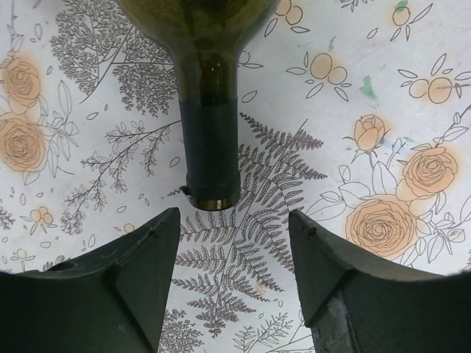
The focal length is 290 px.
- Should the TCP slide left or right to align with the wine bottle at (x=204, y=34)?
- Left.
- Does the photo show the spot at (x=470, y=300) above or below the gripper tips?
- Below.
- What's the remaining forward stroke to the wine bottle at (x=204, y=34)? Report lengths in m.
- 0.029 meters.
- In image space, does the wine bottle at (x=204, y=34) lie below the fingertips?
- No.
